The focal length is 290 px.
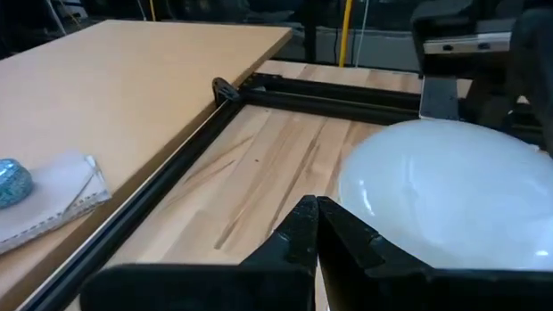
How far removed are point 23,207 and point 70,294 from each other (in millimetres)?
168

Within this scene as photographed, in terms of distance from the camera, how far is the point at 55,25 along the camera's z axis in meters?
3.367

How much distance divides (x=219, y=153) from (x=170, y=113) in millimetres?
167

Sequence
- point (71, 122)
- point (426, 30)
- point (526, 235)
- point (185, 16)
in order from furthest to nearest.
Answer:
point (185, 16) > point (71, 122) > point (426, 30) > point (526, 235)

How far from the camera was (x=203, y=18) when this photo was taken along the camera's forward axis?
10.059 ft

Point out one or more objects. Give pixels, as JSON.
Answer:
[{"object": "bulb", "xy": [448, 192]}]

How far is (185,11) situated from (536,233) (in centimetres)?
360.7

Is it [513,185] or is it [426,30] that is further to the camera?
[426,30]

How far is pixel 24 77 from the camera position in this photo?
0.705 meters

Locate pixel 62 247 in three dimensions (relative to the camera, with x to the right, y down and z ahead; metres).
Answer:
(-0.239, 0.103, 0.322)

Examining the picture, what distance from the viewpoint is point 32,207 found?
353 millimetres

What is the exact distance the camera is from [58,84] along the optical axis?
655mm

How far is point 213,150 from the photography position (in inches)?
16.45

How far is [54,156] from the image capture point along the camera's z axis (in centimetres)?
44.5

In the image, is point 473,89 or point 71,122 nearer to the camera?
point 473,89

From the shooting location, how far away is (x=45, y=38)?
3263 millimetres

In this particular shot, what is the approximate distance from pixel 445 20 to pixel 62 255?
420 millimetres

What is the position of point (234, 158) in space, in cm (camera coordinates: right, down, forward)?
(-5.8, 0.4, 40.0)
